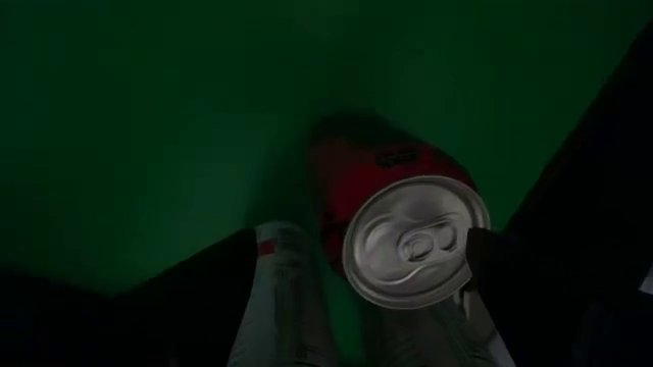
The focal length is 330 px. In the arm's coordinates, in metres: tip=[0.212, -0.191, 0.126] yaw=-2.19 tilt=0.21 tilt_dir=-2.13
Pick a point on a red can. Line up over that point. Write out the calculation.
Red can: at (417, 242)
Where the gripper would land: (354, 236)
Error right in the image: about 0.023 m
Error up in the image: about -0.005 m
Image right, in the arm's axes = (cos(yaw), sin(yaw)) = (cos(-2.19), sin(-2.19)) = (-0.580, -0.814)
Image up, in the arm's axes = (-sin(yaw), cos(yaw)) = (0.814, -0.580)
Move = error right * image right + error up * image up = 0.023 * (-0.580, -0.814) + (-0.005) * (0.814, -0.580) = (-0.017, -0.016) m
New position = tip + move = (0.212, -0.191) + (-0.017, -0.016) = (0.195, -0.207) m
Length of the move = sqrt((-0.017)^2 + (-0.016)^2) = 0.023 m
Lined up before the move (within 0.02 m)? 0.023 >= 0.02, so no
